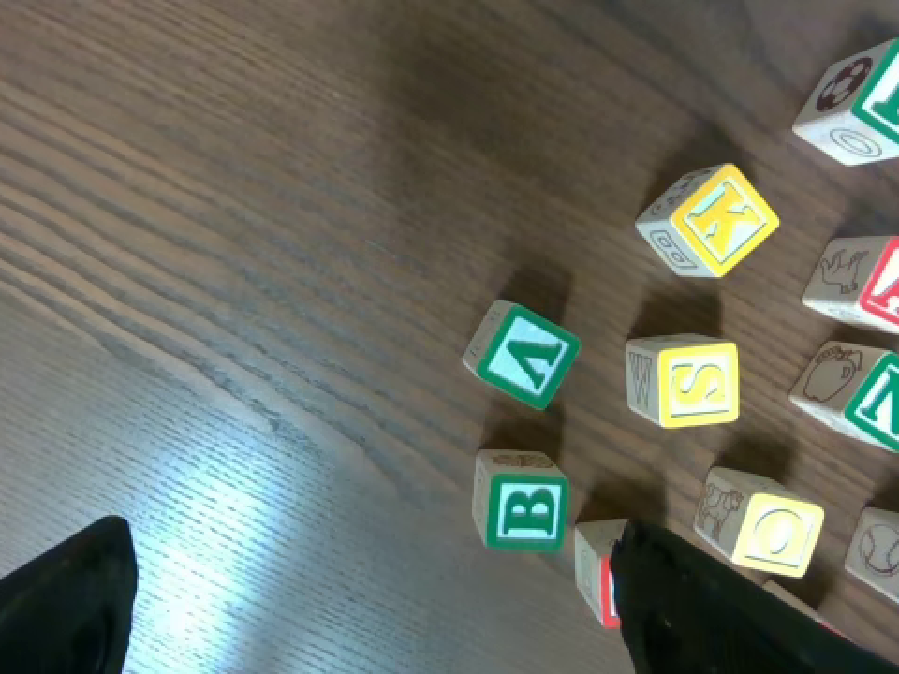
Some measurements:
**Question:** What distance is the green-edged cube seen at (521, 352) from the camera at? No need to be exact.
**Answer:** 22 centimetres

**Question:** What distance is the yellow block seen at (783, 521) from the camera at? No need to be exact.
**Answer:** 23 centimetres

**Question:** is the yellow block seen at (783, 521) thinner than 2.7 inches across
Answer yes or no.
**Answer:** yes

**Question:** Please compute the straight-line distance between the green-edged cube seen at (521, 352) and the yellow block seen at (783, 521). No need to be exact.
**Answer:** 12 centimetres

